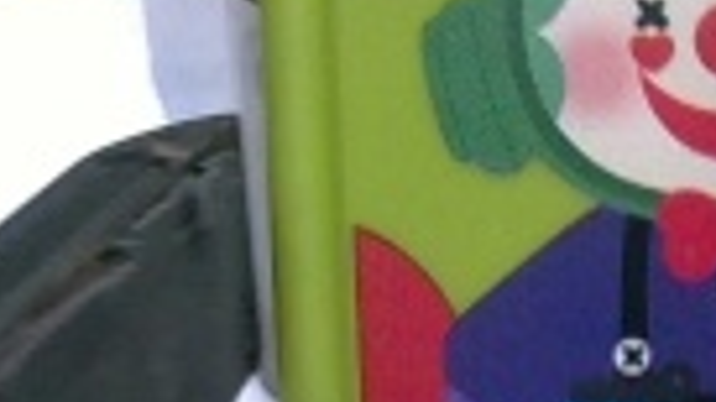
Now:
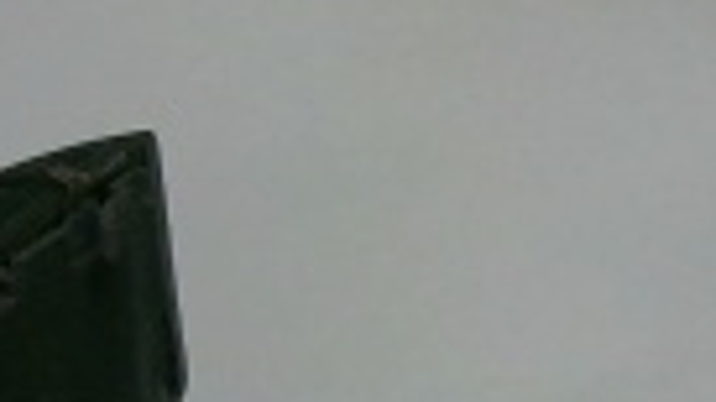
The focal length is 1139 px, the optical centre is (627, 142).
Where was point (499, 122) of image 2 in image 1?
out of view
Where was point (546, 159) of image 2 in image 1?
out of view
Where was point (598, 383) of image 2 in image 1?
out of view
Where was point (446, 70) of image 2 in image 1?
out of view
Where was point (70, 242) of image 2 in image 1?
on the gripper
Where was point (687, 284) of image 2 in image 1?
out of view
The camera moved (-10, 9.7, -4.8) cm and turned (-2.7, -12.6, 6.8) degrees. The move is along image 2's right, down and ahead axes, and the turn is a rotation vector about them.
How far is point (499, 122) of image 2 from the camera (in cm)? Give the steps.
Same point in image 1: out of view, so can't triangulate
Depth: about 26.3 cm
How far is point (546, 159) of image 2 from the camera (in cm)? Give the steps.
Same point in image 1: out of view, so can't triangulate
Depth: about 25.1 cm
